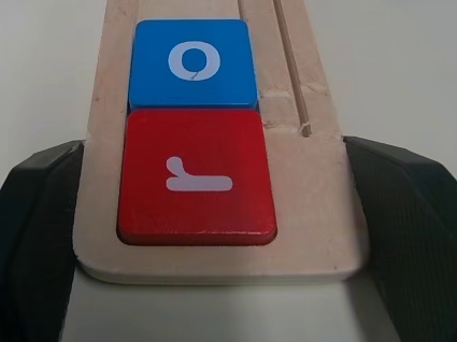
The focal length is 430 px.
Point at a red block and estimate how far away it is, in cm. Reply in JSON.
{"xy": [195, 188], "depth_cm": 8.8}
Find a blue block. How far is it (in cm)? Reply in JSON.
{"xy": [190, 63], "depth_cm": 10.9}
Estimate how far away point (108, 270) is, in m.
0.083
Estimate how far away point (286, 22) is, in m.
0.127
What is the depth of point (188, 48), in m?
0.112
